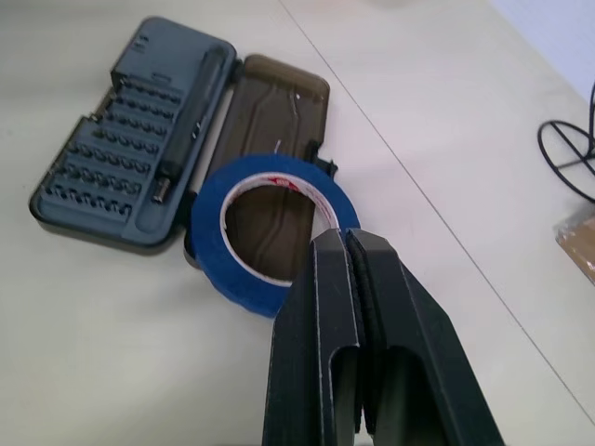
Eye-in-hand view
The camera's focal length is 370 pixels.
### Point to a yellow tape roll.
I don't see any yellow tape roll in this image.

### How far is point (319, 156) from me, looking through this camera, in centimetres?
Approx. 32.3 cm.

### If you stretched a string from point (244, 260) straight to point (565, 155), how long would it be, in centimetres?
Approx. 46.4 cm.

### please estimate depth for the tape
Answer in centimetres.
Approx. 25.9 cm.

